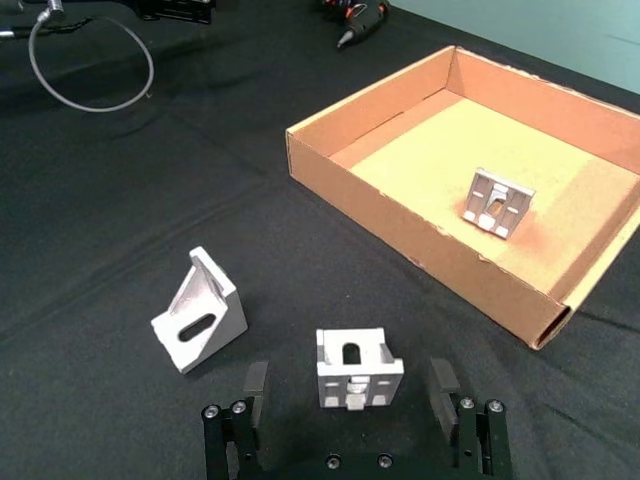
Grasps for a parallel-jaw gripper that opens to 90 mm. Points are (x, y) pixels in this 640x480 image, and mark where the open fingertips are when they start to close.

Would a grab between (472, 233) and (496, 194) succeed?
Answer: Yes

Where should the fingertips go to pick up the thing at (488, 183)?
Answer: [[442, 188], [537, 252]]

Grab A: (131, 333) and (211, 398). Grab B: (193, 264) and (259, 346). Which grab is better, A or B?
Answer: B

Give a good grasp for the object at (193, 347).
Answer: [[170, 286], [253, 340]]

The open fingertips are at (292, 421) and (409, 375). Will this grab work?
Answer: No

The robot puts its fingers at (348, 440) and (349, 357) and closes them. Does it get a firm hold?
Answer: Yes

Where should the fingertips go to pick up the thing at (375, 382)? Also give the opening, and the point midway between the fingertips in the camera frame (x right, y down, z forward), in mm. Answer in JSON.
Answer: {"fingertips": [[296, 386], [415, 401]], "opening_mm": 55, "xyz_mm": [16, 70, 181]}

